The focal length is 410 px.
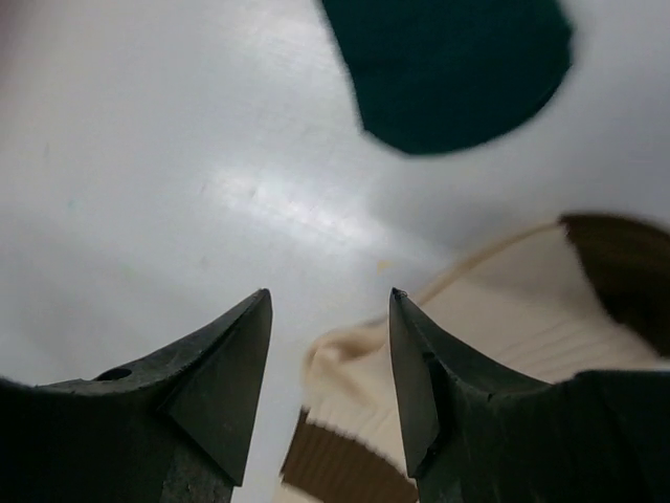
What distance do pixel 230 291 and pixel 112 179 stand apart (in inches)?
3.79

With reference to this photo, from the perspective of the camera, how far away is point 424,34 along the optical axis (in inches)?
5.94

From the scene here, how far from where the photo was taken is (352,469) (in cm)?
25.1

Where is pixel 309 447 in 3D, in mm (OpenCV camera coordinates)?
(-21, 125, 257)

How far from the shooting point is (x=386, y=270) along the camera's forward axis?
7.90 inches

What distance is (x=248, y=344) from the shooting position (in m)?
0.115

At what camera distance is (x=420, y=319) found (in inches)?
4.44

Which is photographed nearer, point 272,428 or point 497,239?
point 497,239

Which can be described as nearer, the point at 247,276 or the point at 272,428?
the point at 247,276

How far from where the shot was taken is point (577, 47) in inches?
5.72

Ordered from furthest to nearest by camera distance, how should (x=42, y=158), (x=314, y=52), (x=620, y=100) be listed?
(x=42, y=158)
(x=314, y=52)
(x=620, y=100)

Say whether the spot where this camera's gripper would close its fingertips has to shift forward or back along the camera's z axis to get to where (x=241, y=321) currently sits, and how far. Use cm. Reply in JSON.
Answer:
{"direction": "back", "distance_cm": 3.8}

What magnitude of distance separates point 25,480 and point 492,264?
17.3 centimetres

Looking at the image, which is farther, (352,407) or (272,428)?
(272,428)

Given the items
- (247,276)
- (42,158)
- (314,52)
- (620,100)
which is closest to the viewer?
(620,100)

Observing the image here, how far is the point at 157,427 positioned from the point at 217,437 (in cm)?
3.1

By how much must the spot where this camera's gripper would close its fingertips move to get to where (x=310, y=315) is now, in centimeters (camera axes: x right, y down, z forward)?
(-1.3, 1.8, 7.6)

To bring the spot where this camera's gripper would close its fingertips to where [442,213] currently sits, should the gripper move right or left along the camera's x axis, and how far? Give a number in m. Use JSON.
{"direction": "right", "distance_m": 0.049}

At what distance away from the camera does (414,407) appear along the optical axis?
0.094 m

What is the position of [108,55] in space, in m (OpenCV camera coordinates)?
(-0.123, -0.101, 0.212)

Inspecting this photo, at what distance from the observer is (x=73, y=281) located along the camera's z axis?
284 millimetres

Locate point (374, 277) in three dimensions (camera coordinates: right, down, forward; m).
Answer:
(0.015, 0.014, 0.204)

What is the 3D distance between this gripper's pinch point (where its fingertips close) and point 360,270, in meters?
0.058

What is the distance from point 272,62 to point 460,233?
0.114m

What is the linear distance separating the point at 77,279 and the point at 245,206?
0.154m

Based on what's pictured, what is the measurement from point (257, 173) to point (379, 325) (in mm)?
99

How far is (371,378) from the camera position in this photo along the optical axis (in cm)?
22.6
